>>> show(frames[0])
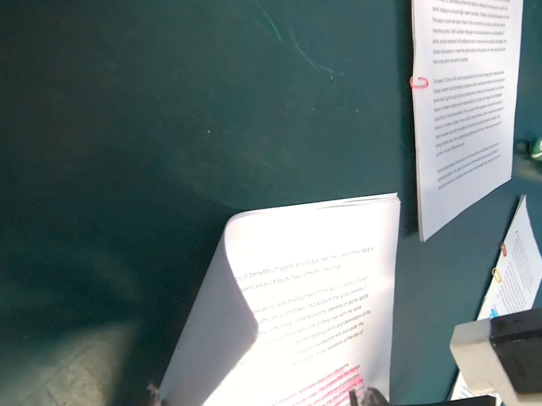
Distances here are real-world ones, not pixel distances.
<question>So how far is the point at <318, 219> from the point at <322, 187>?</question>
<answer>Roughly 17 mm.</answer>
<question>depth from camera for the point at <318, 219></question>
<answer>Roughly 172 mm.</answer>
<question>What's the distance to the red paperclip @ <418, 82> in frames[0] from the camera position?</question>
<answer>Roughly 217 mm.</answer>
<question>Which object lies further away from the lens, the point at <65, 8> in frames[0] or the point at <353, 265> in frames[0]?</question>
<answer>The point at <353, 265> in frames[0].</answer>
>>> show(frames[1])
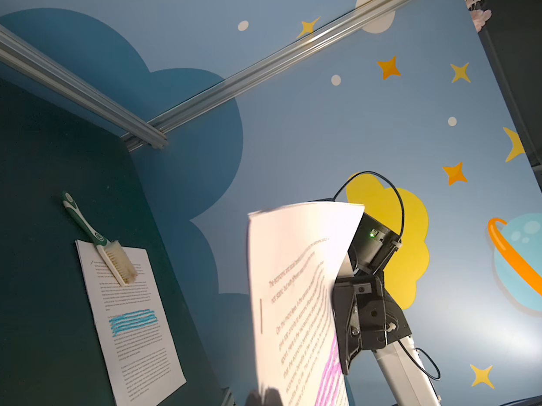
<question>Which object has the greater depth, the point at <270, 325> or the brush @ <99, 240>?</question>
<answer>The brush @ <99, 240>.</answer>
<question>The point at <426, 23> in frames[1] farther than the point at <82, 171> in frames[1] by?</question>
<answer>Roughly 211 mm.</answer>
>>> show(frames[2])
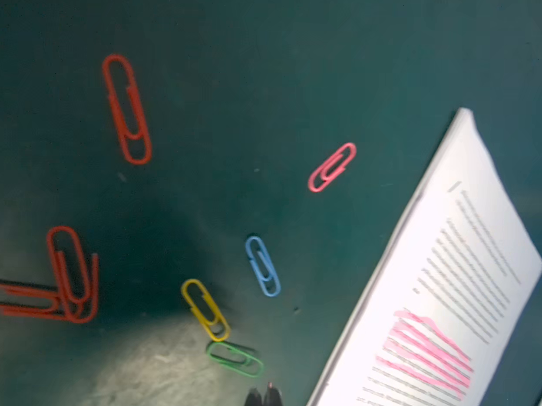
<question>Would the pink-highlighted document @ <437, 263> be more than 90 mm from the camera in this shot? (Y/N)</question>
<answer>Y.</answer>
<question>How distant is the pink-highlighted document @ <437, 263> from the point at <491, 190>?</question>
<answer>Roughly 64 mm.</answer>
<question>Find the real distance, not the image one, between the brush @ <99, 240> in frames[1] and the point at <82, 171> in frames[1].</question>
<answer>Roughly 144 mm.</answer>
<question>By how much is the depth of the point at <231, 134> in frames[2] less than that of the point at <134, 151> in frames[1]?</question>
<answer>708 mm.</answer>
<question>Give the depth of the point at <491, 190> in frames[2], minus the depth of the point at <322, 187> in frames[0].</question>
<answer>31 mm.</answer>
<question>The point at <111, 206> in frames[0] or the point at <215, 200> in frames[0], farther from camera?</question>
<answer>The point at <215, 200> in frames[0].</answer>
